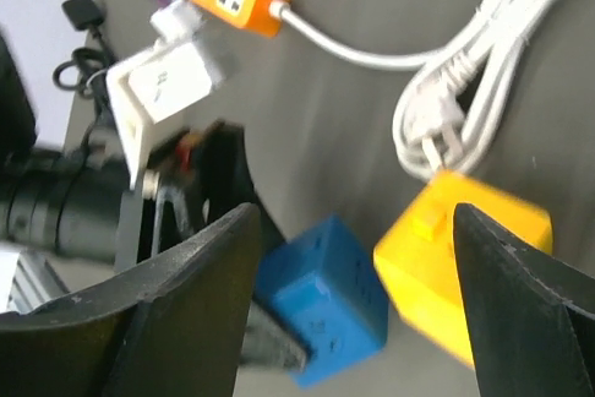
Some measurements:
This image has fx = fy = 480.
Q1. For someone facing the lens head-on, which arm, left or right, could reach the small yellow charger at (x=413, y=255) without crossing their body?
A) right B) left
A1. B) left

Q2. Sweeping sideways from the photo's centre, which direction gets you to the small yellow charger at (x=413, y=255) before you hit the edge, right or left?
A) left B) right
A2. B) right

